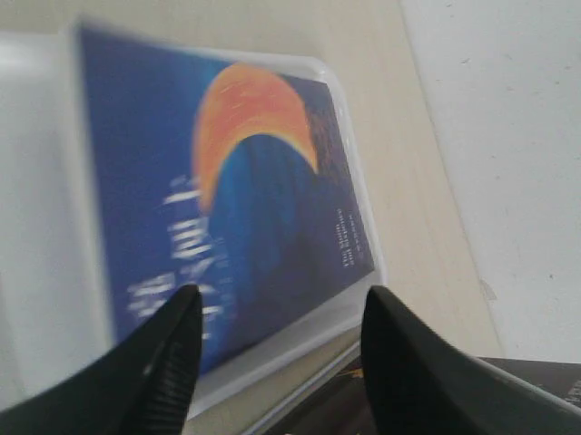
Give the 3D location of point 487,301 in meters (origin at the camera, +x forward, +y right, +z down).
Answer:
(0.462, 0.204, 0.105)

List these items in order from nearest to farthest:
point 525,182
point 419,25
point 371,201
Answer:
point 371,201, point 525,182, point 419,25

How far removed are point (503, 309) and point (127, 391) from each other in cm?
46.5

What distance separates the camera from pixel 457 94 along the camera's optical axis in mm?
437

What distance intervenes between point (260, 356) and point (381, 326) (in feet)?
0.547

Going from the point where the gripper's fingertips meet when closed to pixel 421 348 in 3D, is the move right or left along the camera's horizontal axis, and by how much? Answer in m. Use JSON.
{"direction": "right", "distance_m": 0.026}

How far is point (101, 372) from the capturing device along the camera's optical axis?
0.075 m

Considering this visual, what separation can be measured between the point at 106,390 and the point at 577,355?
0.468m

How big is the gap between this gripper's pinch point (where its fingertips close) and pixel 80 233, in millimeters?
143

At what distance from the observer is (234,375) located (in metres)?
0.243

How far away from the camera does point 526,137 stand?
1.310ft

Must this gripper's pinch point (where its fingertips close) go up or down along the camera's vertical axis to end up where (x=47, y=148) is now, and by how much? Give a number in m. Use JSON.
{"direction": "up", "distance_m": 0.056}

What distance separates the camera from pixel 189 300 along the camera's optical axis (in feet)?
0.342

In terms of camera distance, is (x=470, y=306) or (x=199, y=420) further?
(x=470, y=306)

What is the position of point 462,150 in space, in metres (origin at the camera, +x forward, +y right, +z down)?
(0.447, 0.173, -0.048)

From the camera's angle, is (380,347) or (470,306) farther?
(470,306)

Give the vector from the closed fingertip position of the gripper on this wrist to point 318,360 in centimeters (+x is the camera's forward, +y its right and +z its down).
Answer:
(18.0, 2.0, 7.6)

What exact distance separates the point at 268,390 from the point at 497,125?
1.018 feet

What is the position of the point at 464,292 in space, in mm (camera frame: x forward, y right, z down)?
(440, 171, 92)

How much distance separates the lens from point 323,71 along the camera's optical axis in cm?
35.2

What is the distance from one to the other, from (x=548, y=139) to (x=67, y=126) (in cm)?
37.1

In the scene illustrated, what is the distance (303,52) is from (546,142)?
225mm

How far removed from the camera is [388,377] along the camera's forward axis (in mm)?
97

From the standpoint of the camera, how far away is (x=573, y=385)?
0.687 feet

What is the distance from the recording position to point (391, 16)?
436mm

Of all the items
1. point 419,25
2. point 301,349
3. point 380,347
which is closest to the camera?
point 380,347
